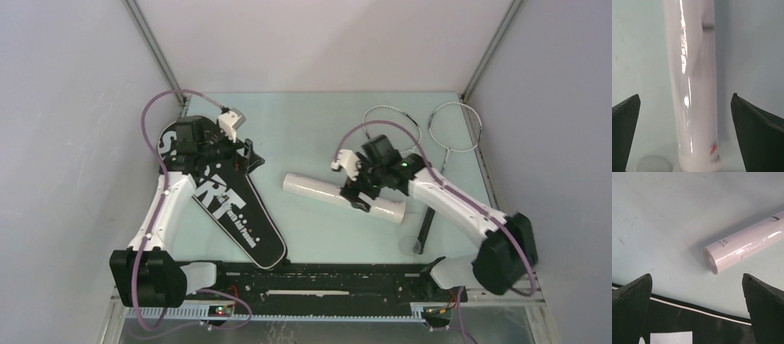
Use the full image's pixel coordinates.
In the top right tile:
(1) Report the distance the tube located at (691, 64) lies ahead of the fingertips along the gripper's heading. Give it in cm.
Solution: around 5.9 centimetres
